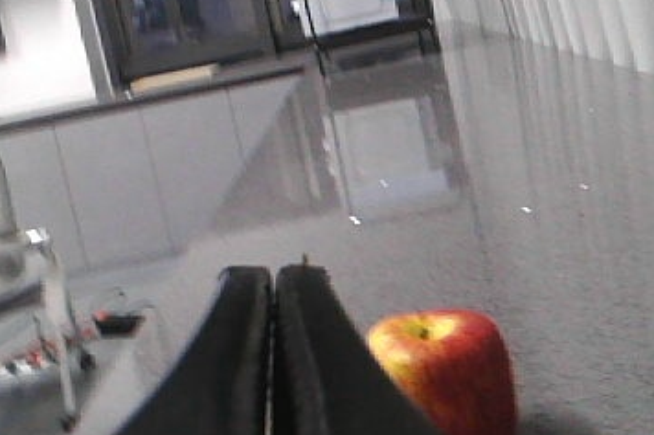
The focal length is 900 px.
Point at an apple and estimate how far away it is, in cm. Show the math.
Position in the image: (445, 355)
Endpoints: (405, 314), (516, 424)
Apparent size = sqrt((516 - 405)^2 + (424 - 314)^2) = 156 px
Physical size ≈ 6.8 cm
Depth = focal length * physical size / apparent size = 900 * 6.8 / 156 = 39.2 cm
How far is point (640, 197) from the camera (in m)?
0.78
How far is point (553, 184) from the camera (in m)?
0.89
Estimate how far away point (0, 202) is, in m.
2.62
